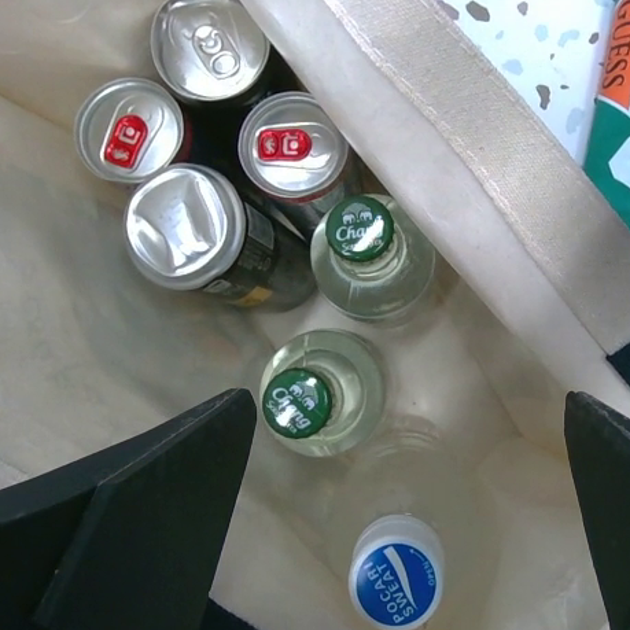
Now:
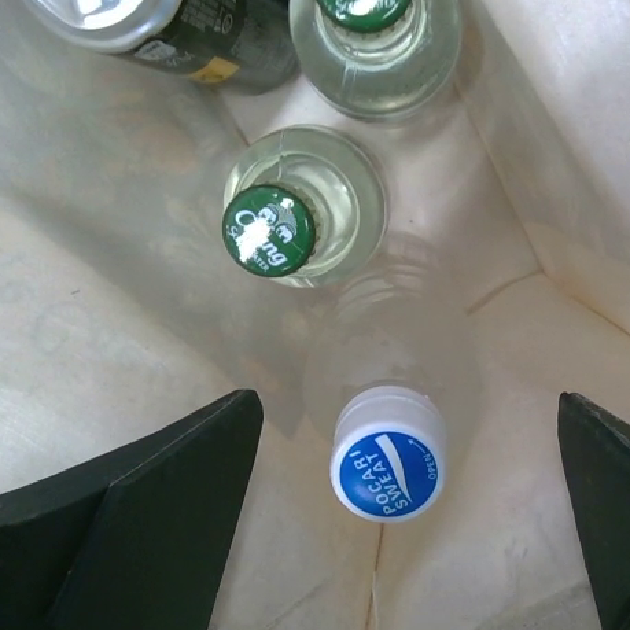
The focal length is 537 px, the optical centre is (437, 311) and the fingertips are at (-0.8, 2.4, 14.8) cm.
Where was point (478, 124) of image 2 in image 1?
[458, 322]
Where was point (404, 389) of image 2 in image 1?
[408, 516]
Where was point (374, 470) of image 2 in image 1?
[383, 579]
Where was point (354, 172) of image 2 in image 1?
[362, 360]
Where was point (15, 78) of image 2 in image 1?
[127, 302]
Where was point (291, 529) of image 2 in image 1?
out of view
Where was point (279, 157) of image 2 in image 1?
[303, 352]
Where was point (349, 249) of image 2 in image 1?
[359, 419]
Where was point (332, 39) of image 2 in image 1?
[341, 267]
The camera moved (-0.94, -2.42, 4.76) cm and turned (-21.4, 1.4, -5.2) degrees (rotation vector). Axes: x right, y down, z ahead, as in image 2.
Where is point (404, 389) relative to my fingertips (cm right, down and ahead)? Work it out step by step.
Same point in image 1: (408, 516)
Lens distortion: small
Without the rotation = (408, 516) rotated by (21.4, -1.4, 5.2) degrees = (389, 303)
Disparity in y = 303 - 389 = -86 px
Pixels from centre = 303 - 311 = -8 px
Depth = (focal length · move down - pixels from centre · move ahead) / disparity = (537 · (-2.42) - (-8) · 4.76) / (-86) = (-1299.54 - (-38.08)) / (-86) = -1261.46 / (-86) = 14.7 cm
Right of the camera = (x - centre x) · depth / focal length = (404 - 437) · 14.7 / 537 = -0.9 cm
Down from the camera = (y - centre y) · depth / focal length = (389 - 311) · 14.7 / 537 = 2.1 cm
Offset = (right, down, depth) - fingertips = (-0.9, 2.1, 14.7) - (-0.8, 2.4, 14.8) = (-0.1, -0.3, -0.1) cm
Would the fingertips close on that exact spot? yes
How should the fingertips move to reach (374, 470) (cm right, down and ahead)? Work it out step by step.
Same point in image 1: (383, 579)
Lens distortion: small
Without the rotation = (383, 579) rotated by (21.4, -1.4, 5.2) degrees = (363, 354)
Disparity in y = 354 - 470 = -116 px
Pixels from centre = 354 - 311 = 43 px
Depth = (focal length · move down - pixels from centre · move ahead) / disparity = (537 · (-2.42) - 43 · 4.76) / (-116) = (-1299.54 - 204.68) / (-116) = -1504.22 / (-116) = 13.0 cm
Right of the camera = (x - centre x) · depth / focal length = (374 - 437) · 13.0 / 537 = -1.5 cm
Down from the camera = (y - centre y) · depth / focal length = (470 - 311) · 13.0 / 537 = 3.8 cm
Offset = (right, down, depth) - fingertips = (-1.5, 3.8, 13.0) - (-0.8, 2.4, 14.8) = (-0.7, 1.4, -1.8) cm
Would the fingertips close on that exact spot? yes
